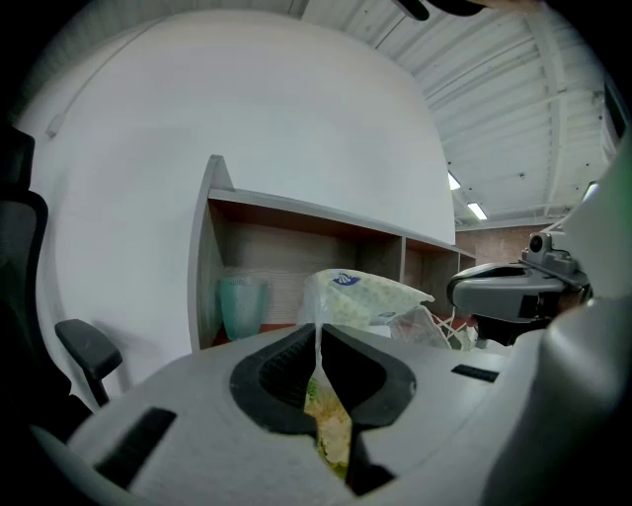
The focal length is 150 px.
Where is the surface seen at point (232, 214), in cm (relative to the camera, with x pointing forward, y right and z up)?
(21.1, -13.1, 5.7)

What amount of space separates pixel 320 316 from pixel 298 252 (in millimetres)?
213

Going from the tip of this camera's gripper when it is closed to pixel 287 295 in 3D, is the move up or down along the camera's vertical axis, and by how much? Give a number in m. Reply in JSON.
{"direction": "down", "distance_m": 0.038}

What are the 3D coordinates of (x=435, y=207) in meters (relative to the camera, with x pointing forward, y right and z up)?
(0.535, 0.520, 0.195)

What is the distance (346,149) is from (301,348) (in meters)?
0.450

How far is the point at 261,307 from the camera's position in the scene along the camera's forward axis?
0.239 metres

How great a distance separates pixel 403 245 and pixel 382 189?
240mm

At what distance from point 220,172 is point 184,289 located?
0.747 ft

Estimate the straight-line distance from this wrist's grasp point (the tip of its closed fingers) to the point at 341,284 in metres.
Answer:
0.032

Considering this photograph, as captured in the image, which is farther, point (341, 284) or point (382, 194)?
point (382, 194)

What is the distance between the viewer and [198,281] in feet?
0.463

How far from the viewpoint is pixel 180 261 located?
22.5 centimetres

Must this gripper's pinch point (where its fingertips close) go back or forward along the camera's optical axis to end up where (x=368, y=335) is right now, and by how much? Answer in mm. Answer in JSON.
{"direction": "back", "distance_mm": 24}

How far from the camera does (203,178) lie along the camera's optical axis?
135 millimetres

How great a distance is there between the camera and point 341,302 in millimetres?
122

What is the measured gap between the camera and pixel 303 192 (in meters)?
0.317

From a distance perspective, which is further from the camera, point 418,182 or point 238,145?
point 418,182

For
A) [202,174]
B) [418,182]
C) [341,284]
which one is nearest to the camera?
[341,284]

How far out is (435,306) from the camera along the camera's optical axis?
40.8 centimetres

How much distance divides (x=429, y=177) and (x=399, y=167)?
0.222 m

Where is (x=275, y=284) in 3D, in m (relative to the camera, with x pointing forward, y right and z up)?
(0.295, -0.085, -0.066)

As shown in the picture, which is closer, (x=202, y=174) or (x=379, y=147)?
(x=202, y=174)

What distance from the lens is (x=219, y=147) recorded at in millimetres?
248

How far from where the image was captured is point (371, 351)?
6.5 centimetres

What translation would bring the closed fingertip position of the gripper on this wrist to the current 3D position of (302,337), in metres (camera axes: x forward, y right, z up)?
(-0.022, -0.017, -0.002)

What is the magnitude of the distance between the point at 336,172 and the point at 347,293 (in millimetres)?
326

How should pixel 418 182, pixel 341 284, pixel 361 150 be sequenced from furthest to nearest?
pixel 418 182, pixel 361 150, pixel 341 284
